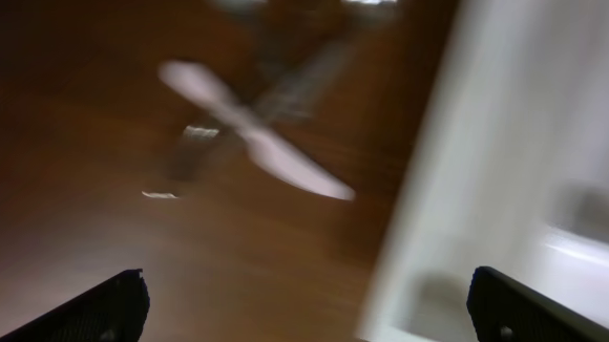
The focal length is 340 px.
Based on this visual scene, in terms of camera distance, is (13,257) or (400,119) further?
(13,257)

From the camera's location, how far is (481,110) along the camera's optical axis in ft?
0.901

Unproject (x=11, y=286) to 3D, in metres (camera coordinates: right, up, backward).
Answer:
(-0.279, -0.111, -0.329)

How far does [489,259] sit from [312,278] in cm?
14.8

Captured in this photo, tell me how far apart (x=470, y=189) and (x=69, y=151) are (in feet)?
1.164

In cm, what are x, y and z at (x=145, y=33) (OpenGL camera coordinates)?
(-13.8, 12.0, -29.6)

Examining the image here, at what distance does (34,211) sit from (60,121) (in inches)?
3.50

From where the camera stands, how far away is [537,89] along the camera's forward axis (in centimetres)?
26.7

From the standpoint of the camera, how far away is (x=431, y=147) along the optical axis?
278 millimetres

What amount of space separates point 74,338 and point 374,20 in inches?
10.90

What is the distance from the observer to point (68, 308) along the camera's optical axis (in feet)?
0.232

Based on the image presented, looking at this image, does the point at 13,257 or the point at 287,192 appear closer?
the point at 287,192

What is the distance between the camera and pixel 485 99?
27.3 centimetres

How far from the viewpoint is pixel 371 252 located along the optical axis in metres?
0.288

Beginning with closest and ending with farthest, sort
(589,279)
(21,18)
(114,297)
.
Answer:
(114,297) → (589,279) → (21,18)

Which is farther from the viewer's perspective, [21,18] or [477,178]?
[21,18]

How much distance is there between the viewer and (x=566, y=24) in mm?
257

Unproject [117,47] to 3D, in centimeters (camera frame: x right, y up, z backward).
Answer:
(-16.5, 10.9, -30.0)

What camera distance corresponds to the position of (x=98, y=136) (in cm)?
30.8

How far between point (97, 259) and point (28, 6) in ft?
0.774

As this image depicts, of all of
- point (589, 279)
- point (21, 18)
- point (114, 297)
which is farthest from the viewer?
point (21, 18)

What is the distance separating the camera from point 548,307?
0.067 metres

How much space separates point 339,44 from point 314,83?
3.8 centimetres
